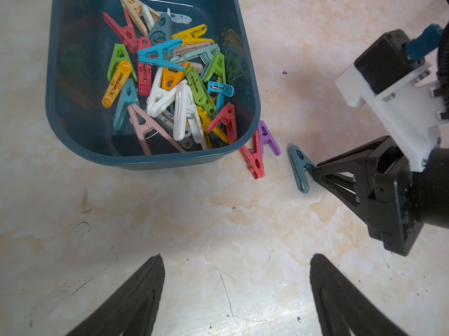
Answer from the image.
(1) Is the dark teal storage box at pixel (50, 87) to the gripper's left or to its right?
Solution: left
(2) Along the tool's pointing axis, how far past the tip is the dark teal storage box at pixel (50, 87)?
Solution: approximately 3.1 in
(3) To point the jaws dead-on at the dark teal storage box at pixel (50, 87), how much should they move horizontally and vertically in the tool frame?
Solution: left 5.1 in; up 2.9 in
